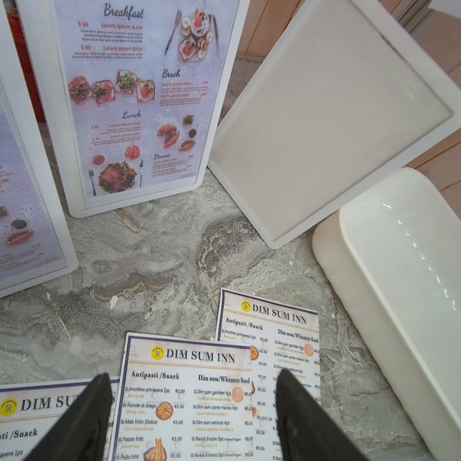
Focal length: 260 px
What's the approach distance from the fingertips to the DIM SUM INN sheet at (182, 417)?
8.7 centimeters
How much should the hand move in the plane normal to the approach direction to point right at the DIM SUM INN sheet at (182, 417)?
1.0 centimeters left, then 17.1 centimeters down
